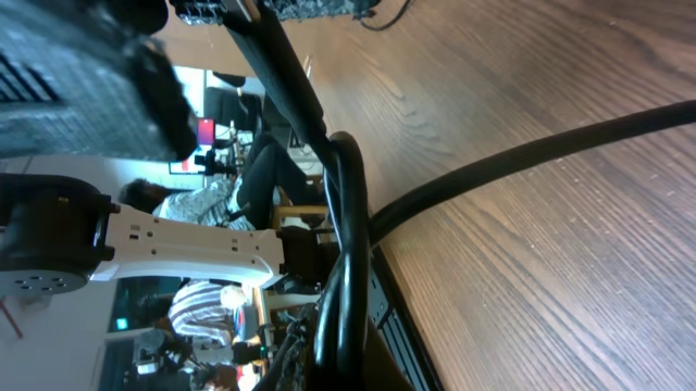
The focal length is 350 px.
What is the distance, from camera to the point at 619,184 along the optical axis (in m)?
0.227

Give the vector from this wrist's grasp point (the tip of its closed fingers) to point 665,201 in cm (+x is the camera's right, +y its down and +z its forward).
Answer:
(18.7, -3.0, 10.9)

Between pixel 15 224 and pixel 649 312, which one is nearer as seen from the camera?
pixel 649 312

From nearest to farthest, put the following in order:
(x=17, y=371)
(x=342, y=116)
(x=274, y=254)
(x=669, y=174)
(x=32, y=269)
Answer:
(x=669, y=174) < (x=32, y=269) < (x=274, y=254) < (x=342, y=116) < (x=17, y=371)

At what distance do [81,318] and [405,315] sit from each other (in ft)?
14.612

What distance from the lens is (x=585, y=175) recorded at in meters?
0.248

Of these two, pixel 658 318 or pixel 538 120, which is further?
pixel 538 120

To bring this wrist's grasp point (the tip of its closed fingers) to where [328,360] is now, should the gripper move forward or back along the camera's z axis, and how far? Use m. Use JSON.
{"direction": "back", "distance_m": 0.030}

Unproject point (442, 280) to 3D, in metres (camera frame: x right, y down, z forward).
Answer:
(0.109, 0.099, 0.396)

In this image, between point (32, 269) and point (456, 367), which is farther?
point (456, 367)

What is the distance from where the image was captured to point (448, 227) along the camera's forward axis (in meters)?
0.387

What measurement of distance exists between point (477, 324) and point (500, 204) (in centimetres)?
12.0

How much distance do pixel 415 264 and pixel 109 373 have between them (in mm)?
4318

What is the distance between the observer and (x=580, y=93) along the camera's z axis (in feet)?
0.828

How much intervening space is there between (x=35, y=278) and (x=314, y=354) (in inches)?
13.41

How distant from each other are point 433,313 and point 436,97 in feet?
0.824

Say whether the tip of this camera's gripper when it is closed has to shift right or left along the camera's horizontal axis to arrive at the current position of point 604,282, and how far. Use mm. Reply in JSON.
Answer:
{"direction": "right", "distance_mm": 174}

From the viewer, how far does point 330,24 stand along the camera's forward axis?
77.1 cm

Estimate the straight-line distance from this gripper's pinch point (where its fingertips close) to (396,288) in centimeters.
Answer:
41.1

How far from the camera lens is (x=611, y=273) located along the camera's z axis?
0.230 metres

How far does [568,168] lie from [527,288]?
0.102m

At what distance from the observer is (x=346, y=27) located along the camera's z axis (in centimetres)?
68.0

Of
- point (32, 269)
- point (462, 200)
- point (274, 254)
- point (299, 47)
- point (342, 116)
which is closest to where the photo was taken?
point (32, 269)

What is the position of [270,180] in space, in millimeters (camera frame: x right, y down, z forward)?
(-372, -60, 1761)

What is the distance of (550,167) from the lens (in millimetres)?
273

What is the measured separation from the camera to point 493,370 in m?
0.322

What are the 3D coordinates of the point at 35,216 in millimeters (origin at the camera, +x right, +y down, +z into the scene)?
(-258, 20, 292)
